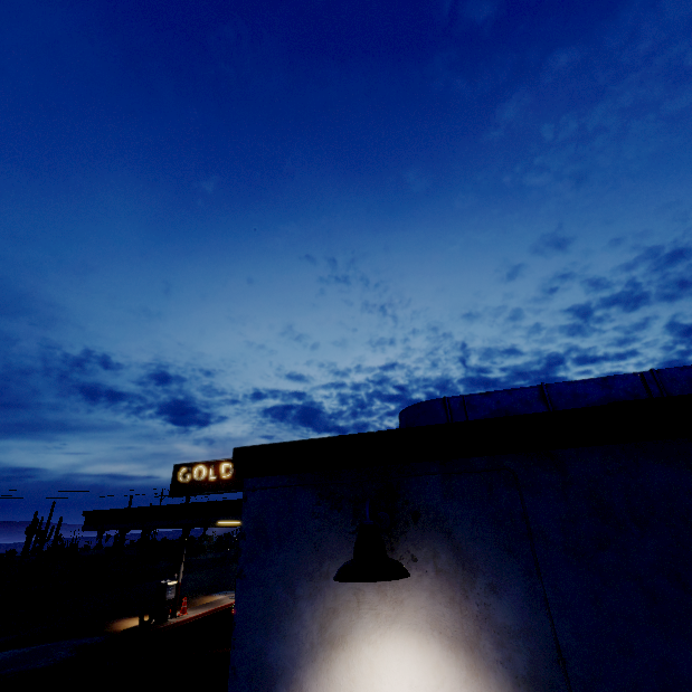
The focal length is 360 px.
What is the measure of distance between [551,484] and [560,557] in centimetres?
44

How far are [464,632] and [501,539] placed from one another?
2.02 feet

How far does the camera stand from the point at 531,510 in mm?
2472

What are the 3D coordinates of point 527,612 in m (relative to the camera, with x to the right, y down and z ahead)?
(1.14, 1.69, 2.25)

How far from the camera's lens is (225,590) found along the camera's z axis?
24.7 meters

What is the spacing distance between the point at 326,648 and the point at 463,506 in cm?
135

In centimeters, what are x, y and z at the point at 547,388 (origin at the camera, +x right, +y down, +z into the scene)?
(209, 46, 372)

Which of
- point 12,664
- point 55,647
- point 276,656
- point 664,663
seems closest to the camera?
point 664,663

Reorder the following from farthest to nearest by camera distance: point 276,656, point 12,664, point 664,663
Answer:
point 12,664 > point 276,656 > point 664,663

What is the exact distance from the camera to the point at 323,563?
2.69m

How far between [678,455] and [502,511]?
1203mm

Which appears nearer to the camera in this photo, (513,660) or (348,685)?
(513,660)

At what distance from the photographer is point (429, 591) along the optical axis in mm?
2434

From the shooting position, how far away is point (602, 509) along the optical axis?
7.77ft

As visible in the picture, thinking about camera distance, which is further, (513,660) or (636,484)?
(636,484)

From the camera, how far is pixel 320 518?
2.83m

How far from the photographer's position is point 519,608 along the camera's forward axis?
7.44 ft

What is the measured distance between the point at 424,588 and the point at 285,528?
1124 mm

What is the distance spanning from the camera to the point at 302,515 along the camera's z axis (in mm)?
2878

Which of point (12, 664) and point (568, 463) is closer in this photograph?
point (568, 463)

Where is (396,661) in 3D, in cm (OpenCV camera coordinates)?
(33, 206, 233)

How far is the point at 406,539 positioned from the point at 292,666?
3.77 feet

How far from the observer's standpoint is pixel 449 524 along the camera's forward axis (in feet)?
8.43
